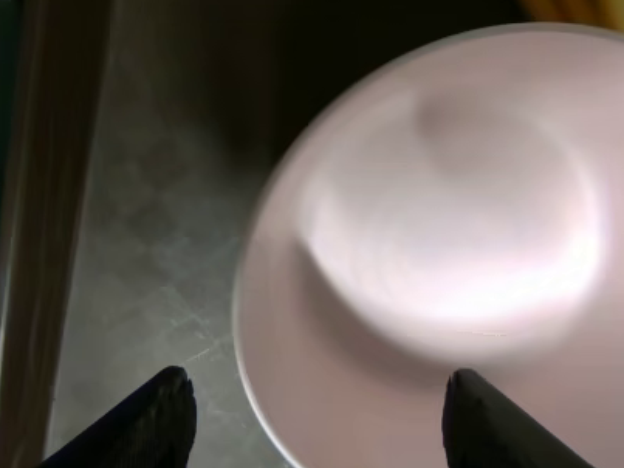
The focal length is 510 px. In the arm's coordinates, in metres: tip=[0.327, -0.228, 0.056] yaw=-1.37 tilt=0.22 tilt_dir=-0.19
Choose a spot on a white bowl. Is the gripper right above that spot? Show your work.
White bowl: pixel (519, 216)
Where the gripper would land: (298, 323)
Error right in the image ~ 0.060 m
Error up in the image ~ 0.024 m
Image right, in the arm's axes = (cos(yaw), sin(yaw)) = (cos(-1.37), sin(-1.37)) = (0.199, -0.980)
Image up, in the arm's axes = (-sin(yaw), cos(yaw)) = (0.980, 0.199)
Move = error right * image right + error up * image up = 0.060 * (0.199, -0.980) + 0.024 * (0.980, 0.199) = (0.035, -0.054) m
Target = tip + move = (0.327, -0.228) + (0.035, -0.054) = (0.362, -0.282) m
Length of the move = sqrt(0.035**2 + (-0.054)**2) = 0.064 m
Lined up (within 0.02 m)? 0.064 >= 0.02, so no
